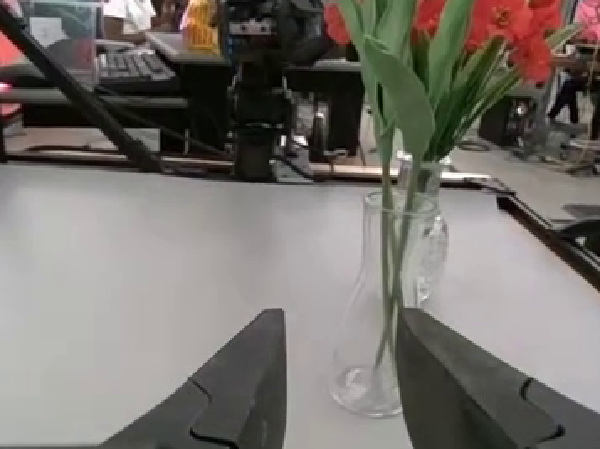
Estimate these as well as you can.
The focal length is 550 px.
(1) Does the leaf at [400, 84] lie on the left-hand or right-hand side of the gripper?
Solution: right
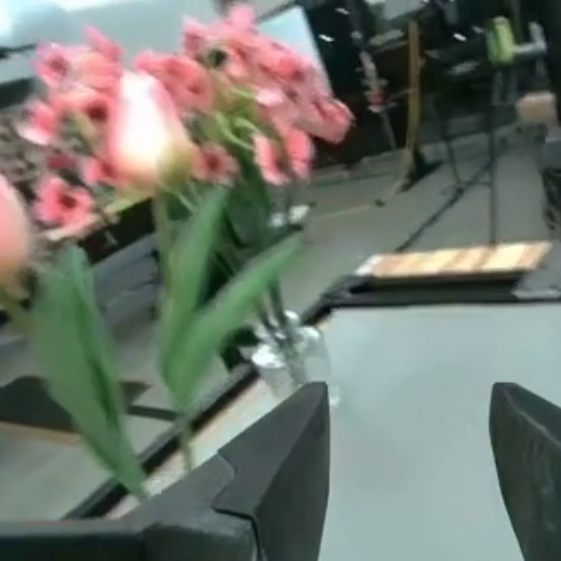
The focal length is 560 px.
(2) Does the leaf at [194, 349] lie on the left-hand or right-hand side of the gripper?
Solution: left
